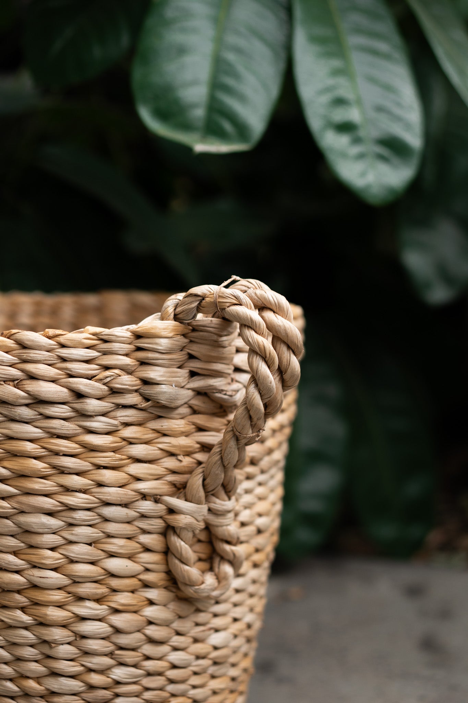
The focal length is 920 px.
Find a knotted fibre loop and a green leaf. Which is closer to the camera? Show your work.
Knotted fibre loop: pixel (244, 423), depth ~ 42.2 cm
Green leaf: pixel (314, 454), depth ~ 76.3 cm
Compare the depths: 42.2 < 76.3
Answer: knotted fibre loop
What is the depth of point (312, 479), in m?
0.759
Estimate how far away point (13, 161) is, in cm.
79.9
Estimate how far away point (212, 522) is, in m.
0.450
